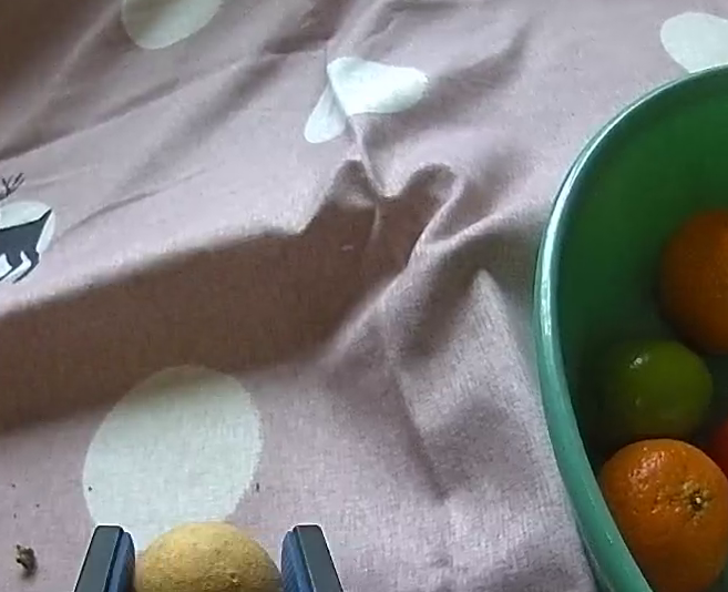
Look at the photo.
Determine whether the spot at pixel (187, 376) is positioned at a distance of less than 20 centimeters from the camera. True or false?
false
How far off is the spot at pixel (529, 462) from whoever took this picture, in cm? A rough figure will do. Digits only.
17
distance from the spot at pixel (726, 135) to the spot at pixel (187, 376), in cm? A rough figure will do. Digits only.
20
